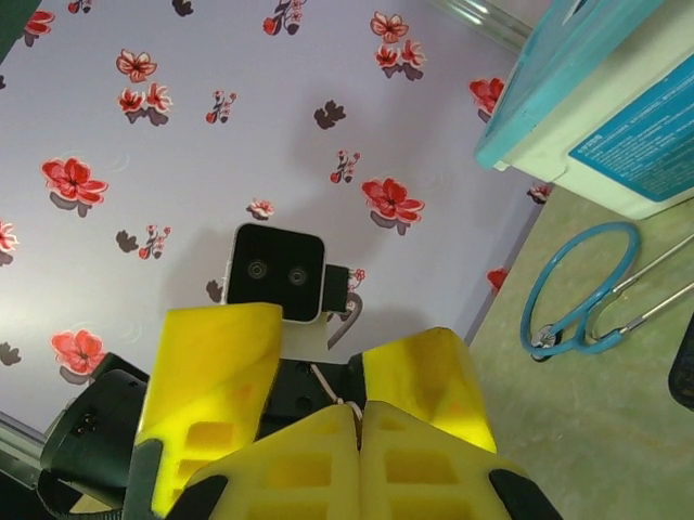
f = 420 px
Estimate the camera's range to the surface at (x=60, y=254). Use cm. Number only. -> 71.6
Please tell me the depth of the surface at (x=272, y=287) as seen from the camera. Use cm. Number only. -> 19.0
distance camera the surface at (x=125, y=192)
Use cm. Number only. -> 73.0
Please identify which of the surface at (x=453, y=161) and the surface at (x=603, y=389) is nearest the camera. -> surface at (x=603, y=389)
